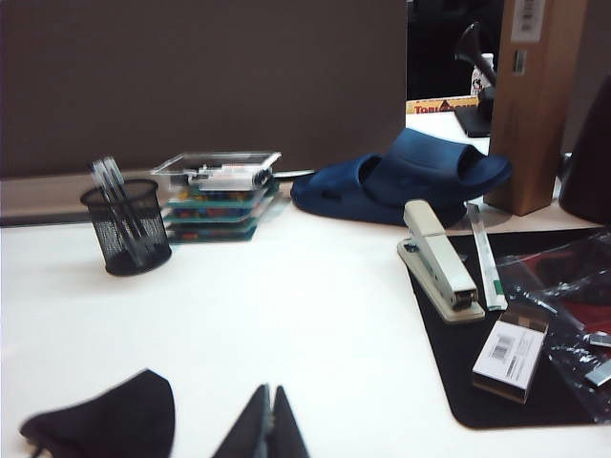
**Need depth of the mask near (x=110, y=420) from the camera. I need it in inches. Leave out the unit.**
13.2

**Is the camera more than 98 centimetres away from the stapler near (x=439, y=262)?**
nope

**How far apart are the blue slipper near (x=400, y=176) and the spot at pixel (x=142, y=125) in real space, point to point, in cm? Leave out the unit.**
47.7

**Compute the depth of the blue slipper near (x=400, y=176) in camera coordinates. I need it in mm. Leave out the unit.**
571

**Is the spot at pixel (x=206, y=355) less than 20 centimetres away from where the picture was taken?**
nope

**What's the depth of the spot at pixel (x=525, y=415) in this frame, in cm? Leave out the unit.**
30.6

